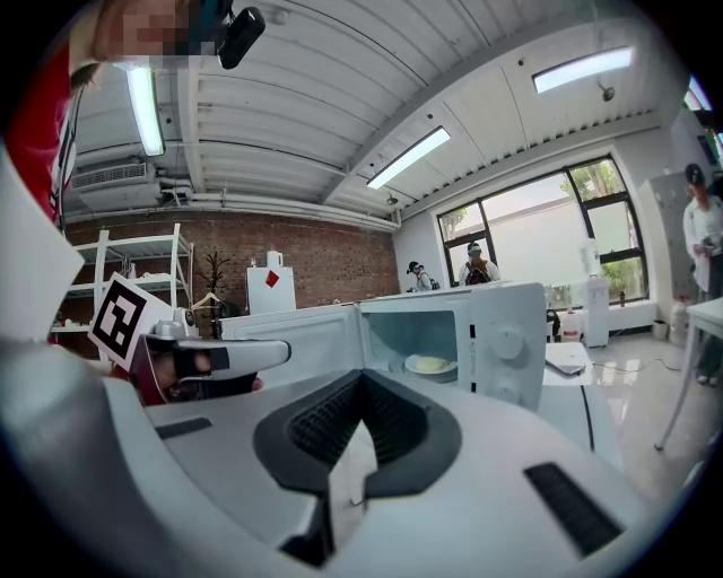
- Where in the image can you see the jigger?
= no jigger in this image
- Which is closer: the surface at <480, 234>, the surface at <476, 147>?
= surface at <476, 147>
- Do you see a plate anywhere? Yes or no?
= yes
